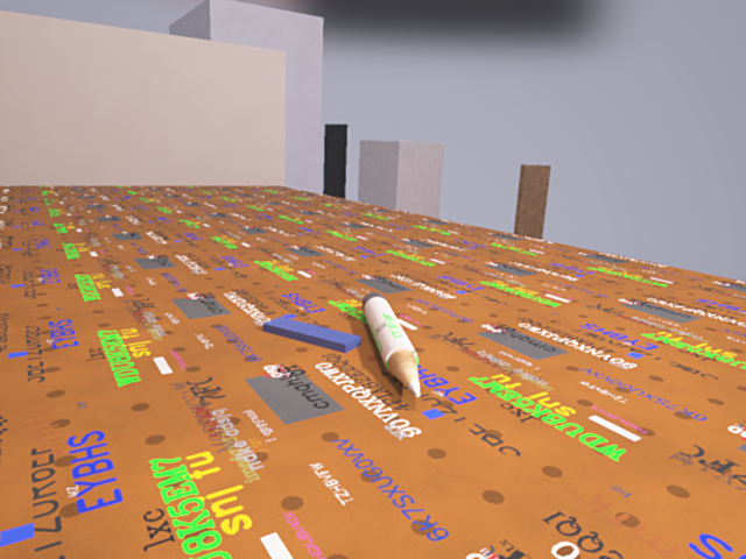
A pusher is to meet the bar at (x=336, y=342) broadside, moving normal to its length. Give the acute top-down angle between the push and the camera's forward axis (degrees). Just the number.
30
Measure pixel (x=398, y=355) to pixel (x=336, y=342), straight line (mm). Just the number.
51
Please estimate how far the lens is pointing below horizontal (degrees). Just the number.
14
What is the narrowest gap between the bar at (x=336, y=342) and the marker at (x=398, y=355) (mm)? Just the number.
7
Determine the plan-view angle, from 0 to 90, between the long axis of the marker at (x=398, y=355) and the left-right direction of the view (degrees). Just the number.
82
